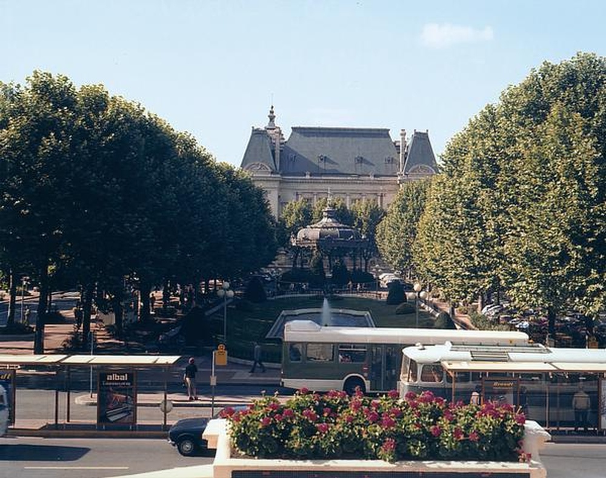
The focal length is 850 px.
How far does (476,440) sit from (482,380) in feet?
44.9

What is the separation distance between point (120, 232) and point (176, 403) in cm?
1542

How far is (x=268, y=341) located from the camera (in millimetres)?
59562

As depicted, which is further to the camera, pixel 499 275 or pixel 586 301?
pixel 499 275

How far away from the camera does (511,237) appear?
50562mm

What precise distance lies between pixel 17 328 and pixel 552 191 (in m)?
40.3

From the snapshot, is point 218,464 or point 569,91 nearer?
point 218,464

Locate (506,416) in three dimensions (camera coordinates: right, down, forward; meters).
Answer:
(4.44, 3.87, 18.50)

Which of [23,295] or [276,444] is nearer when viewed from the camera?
[276,444]

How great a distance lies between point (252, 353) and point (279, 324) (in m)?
20.8

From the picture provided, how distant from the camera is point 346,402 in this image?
65.1 ft

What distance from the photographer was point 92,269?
1997 inches

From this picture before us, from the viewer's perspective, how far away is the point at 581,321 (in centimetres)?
5553

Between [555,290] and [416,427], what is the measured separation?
30685 mm

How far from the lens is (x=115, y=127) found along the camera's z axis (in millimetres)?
51375

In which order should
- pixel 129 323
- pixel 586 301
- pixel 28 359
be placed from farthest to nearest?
pixel 129 323 → pixel 586 301 → pixel 28 359

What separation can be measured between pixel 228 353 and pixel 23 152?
1732 cm

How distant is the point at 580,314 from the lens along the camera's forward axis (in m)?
53.7

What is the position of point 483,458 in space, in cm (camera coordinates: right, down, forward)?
(382, 464, 1795)

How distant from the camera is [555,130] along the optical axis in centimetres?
4831

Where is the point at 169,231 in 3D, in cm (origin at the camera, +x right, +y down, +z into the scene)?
(-956, -54, 6091)

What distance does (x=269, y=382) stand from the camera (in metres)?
45.2

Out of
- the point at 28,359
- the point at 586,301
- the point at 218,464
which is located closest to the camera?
the point at 218,464
